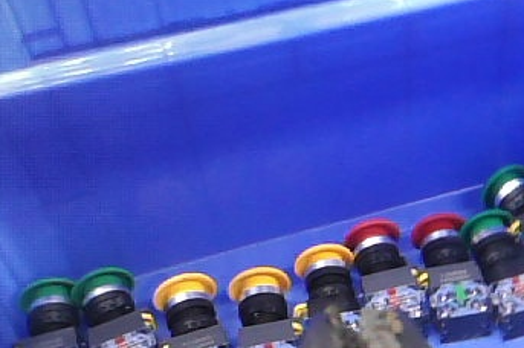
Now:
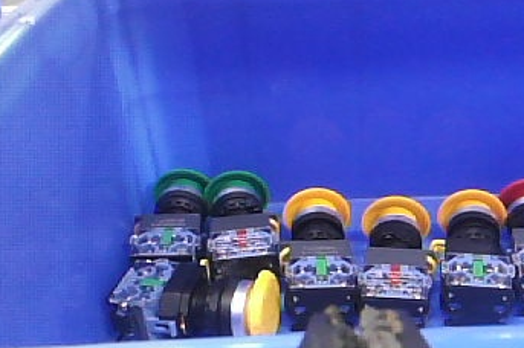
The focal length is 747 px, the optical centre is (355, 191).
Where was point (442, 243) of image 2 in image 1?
[304, 306]
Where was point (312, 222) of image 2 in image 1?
[184, 312]
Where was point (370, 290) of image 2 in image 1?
out of view
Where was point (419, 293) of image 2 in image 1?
out of view
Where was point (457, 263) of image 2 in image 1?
hidden
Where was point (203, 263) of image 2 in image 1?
out of view
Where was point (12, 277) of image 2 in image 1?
out of view
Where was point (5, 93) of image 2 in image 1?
out of view
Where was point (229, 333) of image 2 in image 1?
out of view
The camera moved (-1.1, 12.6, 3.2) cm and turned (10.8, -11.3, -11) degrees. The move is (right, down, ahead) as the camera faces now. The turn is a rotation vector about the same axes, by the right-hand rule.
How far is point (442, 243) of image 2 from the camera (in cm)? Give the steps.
Same point in image 1: (304, 306)
Lens distortion: small
Corrected for the turn = (304, 306) rotated by (-10.8, 11.3, 11) degrees = (416, 458)
Parallax in y = 458 - 243 = 215 px
Pixels from centre = 458 - 191 = 267 px
Depth = (focal length * move down - pixels from centre * move ahead) / parallax = (747 * 12.6 - 267 * 3.2) / 215 = (9412.2 - 854.4) / 215 = 8557.8 / 215 = 39.8 cm
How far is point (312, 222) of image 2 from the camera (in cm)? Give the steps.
Same point in image 1: (184, 312)
Lens distortion: small
Corrected for the turn = (184, 312) rotated by (-10.8, 11.3, 11) degrees = (296, 435)
Parallax in y = 435 - 222 = 213 px
Pixels from centre = 435 - 191 = 244 px
Depth = (focal length * move down - pixels from centre * move ahead) / parallax = (747 * 12.6 - 244 * 3.2) / 213 = (9412.2 - 780.8) / 213 = 8631.4 / 213 = 40.5 cm
